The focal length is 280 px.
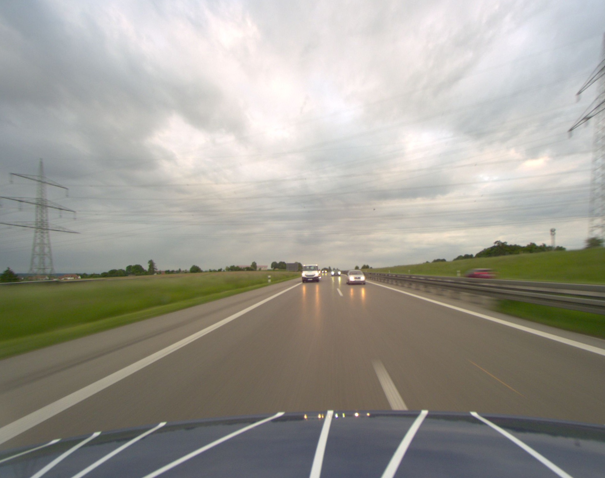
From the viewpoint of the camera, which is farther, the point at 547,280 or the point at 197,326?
the point at 547,280

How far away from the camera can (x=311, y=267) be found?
116 feet

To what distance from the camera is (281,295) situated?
1763 cm

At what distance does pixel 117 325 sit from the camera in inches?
361

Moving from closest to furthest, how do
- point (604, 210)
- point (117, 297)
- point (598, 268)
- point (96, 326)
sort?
1. point (96, 326)
2. point (117, 297)
3. point (598, 268)
4. point (604, 210)

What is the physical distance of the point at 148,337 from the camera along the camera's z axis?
7655 mm

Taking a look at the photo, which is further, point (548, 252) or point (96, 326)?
point (548, 252)

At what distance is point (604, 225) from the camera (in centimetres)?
4739

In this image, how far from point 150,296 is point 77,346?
7.54 metres

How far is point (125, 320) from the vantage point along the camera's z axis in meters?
10.1

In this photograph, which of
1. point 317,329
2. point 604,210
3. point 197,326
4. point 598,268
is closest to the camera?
point 317,329

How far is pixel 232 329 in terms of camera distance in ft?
26.1

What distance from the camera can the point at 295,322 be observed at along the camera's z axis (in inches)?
338

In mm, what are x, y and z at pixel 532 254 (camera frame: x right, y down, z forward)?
(37114, 2396, 41278)

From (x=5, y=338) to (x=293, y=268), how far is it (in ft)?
225

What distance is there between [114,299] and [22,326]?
5107mm

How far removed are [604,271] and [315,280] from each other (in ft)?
93.2

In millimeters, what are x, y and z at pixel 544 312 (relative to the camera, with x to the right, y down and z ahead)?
(7392, 2212, 7603)

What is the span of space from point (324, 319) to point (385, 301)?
4950 mm

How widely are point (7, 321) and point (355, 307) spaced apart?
1067 centimetres

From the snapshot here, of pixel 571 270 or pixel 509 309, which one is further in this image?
pixel 571 270

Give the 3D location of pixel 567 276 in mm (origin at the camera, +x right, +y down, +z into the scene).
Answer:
(26709, 3696, 25167)

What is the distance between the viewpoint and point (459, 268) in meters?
52.2
